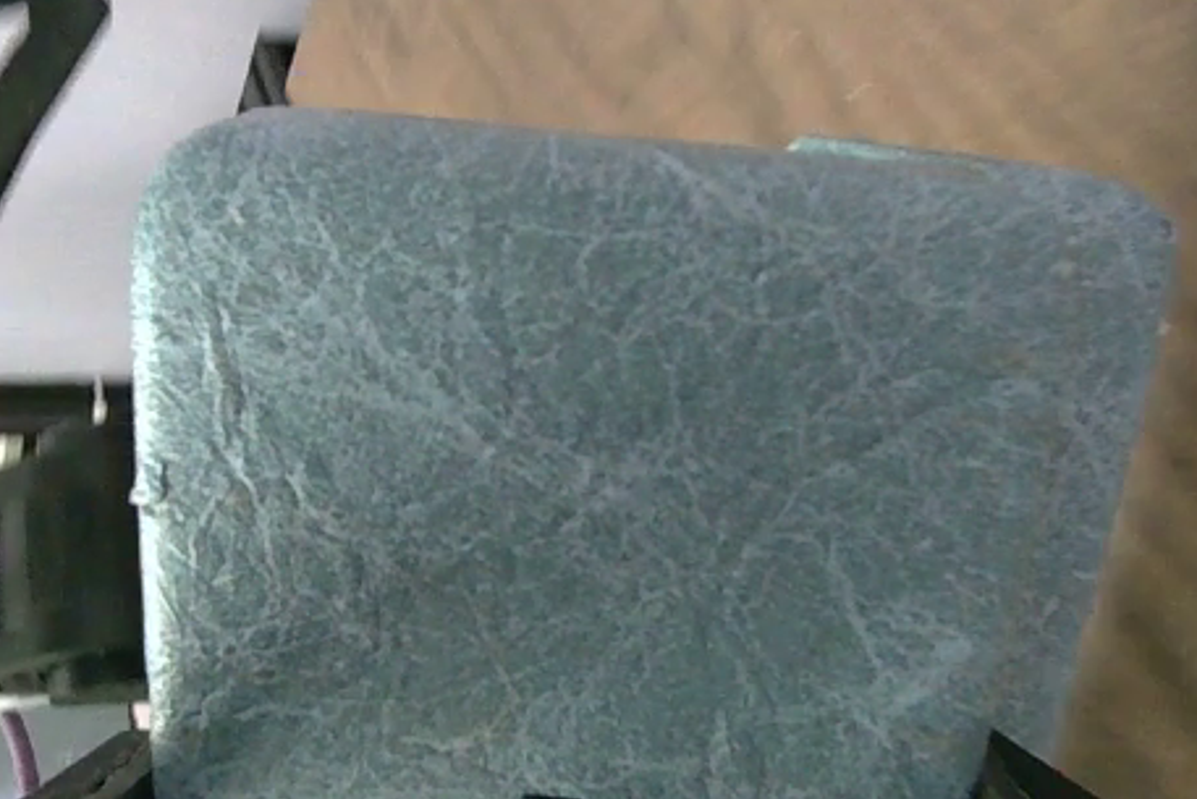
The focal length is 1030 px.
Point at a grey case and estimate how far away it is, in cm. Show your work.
Location: (627, 504)
Endpoints: (148, 571), (1091, 592)
Size in pixels = √((1091 − 148)² + (592 − 571)²) = 943 px
True size ≈ 7.1 cm
Distance = focal length × true size ÷ size in pixels = 1030 × 7.1 ÷ 943 = 7.8 cm
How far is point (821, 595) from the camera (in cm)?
7.5
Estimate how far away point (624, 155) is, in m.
0.071
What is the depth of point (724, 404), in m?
0.072
